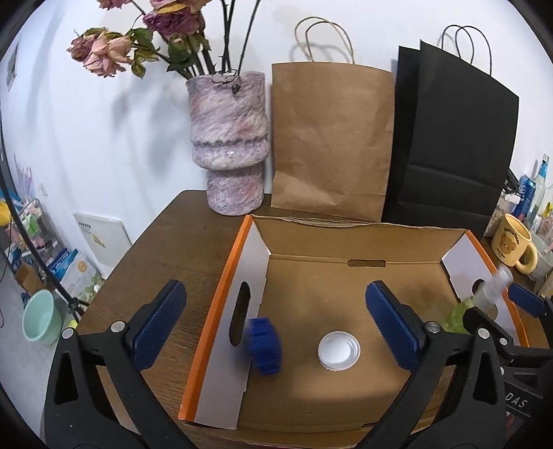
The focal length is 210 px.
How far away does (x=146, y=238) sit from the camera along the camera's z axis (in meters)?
0.32

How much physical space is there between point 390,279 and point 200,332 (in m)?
0.24

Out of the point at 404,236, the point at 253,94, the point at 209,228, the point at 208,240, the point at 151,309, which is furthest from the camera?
the point at 209,228

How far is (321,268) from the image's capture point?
0.27 metres

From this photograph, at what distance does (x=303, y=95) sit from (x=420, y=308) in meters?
0.35

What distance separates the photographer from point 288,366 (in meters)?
0.17

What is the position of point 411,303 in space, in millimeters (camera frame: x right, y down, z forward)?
(173, 108, 213)

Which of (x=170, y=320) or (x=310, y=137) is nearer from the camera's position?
(x=170, y=320)

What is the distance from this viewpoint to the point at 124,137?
1.405 ft

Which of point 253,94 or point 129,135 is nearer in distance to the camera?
point 253,94

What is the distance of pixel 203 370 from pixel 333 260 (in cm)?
21.5

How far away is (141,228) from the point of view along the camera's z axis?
0.61 m

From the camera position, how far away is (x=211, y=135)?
0.900 feet

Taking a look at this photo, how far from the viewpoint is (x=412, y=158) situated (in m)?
0.26

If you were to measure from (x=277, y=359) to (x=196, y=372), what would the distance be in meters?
0.06

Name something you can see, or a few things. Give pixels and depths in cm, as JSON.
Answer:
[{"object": "blue knob", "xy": [263, 346], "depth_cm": 13.4}]

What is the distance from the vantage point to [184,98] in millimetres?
364

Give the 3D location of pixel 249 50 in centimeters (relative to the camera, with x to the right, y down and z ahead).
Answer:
(-4.7, -30.3, 29.4)
